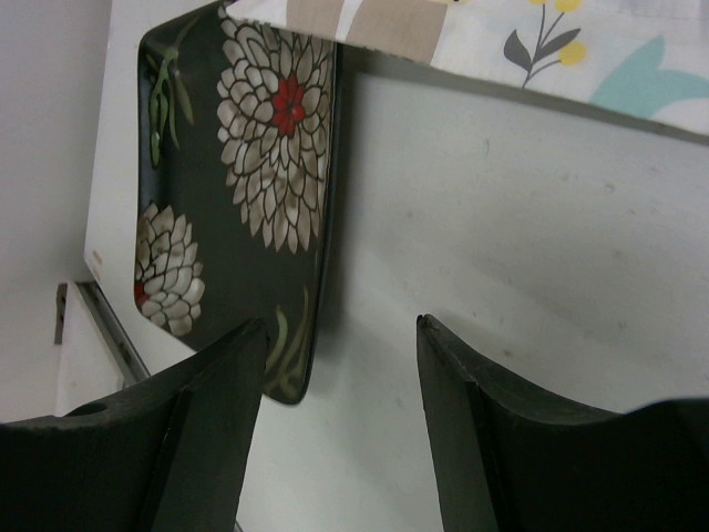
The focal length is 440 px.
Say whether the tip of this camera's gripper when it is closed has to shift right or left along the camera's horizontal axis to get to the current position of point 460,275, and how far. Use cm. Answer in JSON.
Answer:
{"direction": "right", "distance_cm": 4.3}

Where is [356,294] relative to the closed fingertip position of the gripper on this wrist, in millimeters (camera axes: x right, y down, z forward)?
(5, -8, 51)

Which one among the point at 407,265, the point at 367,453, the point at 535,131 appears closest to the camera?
the point at 535,131

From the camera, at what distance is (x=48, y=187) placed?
46.3 centimetres

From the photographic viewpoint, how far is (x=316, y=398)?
22.5 cm

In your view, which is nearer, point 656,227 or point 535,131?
point 656,227

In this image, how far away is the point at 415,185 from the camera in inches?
6.81

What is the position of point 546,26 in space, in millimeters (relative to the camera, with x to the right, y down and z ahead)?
(58, -74, 132)

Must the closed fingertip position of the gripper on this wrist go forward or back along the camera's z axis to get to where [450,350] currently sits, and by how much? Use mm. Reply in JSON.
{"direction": "back", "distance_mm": 42}

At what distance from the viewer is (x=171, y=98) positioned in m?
0.278

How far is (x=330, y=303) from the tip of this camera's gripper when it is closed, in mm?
64

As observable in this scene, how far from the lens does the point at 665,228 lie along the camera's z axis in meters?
0.116

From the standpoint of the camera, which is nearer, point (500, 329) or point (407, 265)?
point (500, 329)

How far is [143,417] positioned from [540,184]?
0.413 ft

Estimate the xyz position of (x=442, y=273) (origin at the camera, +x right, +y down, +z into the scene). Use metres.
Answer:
(0.033, 0.002, 0.167)

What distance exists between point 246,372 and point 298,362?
0.084 m

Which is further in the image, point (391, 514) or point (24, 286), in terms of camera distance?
point (24, 286)

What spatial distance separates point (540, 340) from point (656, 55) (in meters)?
0.086

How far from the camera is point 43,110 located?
0.425 m

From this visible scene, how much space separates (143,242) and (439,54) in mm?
240

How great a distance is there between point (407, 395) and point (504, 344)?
0.168 feet

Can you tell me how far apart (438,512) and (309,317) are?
0.096m

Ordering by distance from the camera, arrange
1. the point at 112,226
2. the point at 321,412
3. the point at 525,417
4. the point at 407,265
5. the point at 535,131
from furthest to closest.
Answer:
the point at 112,226
the point at 321,412
the point at 407,265
the point at 535,131
the point at 525,417

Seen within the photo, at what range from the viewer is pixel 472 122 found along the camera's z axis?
0.154 metres

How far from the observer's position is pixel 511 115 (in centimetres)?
14.4

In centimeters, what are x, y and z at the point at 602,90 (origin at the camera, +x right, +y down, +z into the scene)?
(7.0, -5.1, 12.3)

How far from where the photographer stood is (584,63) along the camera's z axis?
0.413 ft
